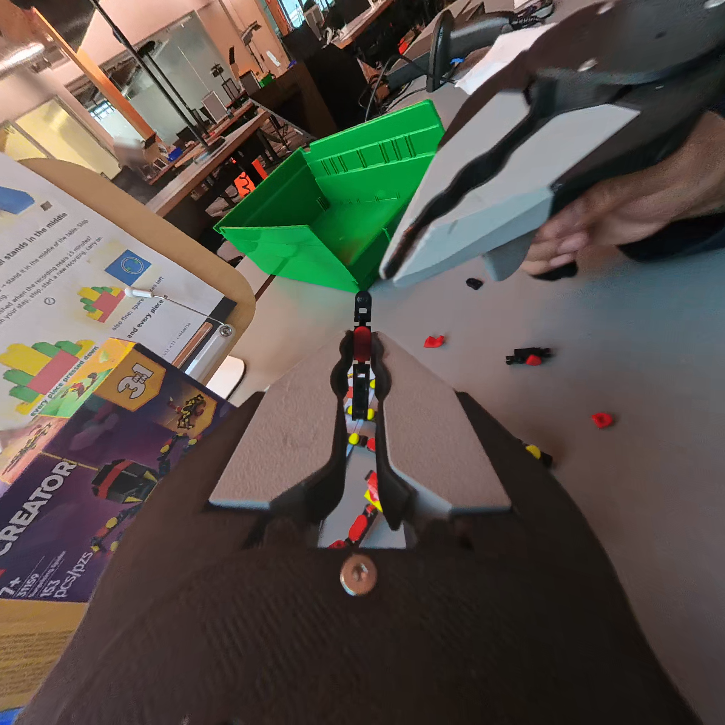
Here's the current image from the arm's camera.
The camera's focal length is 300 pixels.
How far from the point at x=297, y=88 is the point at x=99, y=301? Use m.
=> about 0.731 metres
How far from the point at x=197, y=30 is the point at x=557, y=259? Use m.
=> about 7.729 metres
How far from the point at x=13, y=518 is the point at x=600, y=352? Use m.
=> about 0.349 metres
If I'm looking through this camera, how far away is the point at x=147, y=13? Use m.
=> about 4.679 metres
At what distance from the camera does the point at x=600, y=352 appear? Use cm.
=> about 19.6 centimetres
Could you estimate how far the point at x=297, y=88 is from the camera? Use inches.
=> about 27.9 inches
